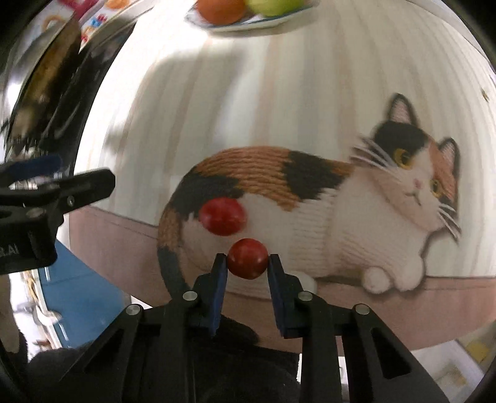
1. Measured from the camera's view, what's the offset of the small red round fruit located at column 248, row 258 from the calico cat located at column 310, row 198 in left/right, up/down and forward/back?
Left by 4.3 centimeters, down by 3.5 centimeters, back by 2.0 centimeters
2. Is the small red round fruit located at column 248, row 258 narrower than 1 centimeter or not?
No
